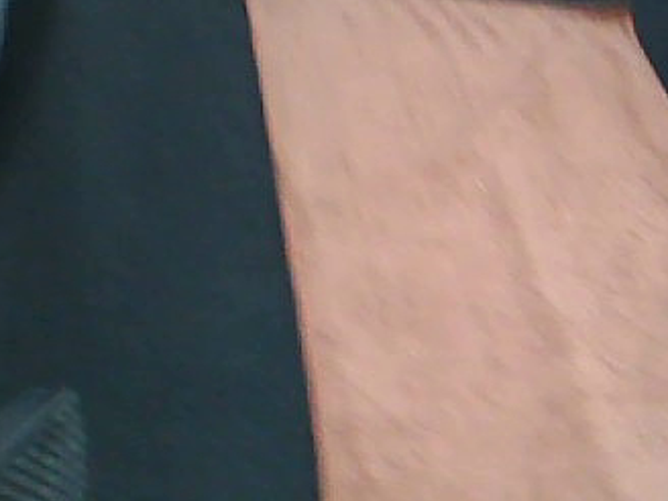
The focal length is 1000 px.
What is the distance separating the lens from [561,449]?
0.49m

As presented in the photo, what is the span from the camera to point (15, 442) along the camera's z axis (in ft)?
0.34

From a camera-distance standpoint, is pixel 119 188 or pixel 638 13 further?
pixel 638 13

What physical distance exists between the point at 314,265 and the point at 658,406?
0.640ft

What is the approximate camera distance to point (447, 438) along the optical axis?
18.91 inches

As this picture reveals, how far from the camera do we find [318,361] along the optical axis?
49.1 centimetres

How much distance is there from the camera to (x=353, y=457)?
46.2 centimetres

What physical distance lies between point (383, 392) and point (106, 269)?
0.485ft

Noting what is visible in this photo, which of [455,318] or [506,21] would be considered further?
[506,21]

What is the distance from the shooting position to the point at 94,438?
43.8 cm

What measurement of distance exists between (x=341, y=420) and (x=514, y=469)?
0.281ft

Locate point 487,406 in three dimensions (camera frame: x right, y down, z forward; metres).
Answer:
(0.076, 0.077, 0.499)

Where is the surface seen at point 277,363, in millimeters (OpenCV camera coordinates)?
(-27, 54, 488)

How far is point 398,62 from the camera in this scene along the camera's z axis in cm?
67.0

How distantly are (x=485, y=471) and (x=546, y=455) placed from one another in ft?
0.12

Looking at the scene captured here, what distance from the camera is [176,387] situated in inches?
18.32

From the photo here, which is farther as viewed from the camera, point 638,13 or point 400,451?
point 638,13

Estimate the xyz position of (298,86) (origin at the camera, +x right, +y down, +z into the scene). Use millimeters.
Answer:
(-22, -103, 627)

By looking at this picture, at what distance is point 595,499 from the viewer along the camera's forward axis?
480 millimetres

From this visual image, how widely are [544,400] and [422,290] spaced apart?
86 mm

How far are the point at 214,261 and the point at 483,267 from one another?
0.15 metres
